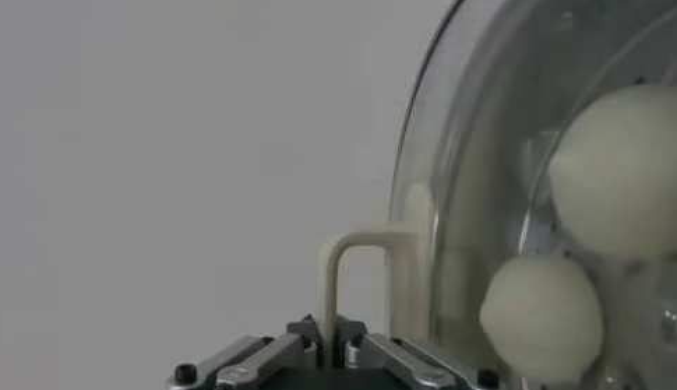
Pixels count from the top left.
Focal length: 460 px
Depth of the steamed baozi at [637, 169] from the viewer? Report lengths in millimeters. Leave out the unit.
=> 185
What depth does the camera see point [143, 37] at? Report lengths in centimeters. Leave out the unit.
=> 46.6
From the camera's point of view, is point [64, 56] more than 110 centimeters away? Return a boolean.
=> false
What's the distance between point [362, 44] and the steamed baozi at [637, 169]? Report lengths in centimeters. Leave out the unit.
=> 34.5
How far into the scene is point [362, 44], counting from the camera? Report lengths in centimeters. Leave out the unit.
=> 48.4
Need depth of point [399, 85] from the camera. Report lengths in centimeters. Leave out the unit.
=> 49.5
